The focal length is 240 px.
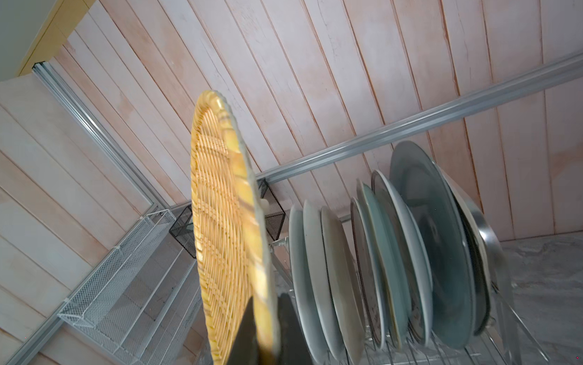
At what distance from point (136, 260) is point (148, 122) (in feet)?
1.277

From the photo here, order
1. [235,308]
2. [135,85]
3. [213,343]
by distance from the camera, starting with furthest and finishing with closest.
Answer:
[135,85]
[213,343]
[235,308]

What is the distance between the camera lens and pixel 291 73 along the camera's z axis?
1.766 ft

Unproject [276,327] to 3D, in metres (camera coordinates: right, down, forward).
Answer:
(-0.005, 0.039, 0.070)

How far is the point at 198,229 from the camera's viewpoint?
0.675 ft

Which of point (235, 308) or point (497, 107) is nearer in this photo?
point (235, 308)

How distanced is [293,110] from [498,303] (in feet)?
1.549

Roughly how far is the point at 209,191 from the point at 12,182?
2.300 feet

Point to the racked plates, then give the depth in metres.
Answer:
[384, 258], 0.250 metres

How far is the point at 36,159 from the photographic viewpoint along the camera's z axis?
55.5 cm

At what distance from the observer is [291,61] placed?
0.525 m

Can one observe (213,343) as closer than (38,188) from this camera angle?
Yes

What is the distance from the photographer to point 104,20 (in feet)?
1.775

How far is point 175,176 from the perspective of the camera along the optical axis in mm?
795

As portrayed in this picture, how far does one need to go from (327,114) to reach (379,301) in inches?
16.30

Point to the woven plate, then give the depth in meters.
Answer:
(224, 229), 0.159 meters

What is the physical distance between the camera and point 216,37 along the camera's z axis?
0.523m

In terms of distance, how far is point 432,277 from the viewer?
10.61 inches

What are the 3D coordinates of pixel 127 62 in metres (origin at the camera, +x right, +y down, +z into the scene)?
(-0.452, -0.308, 0.594)
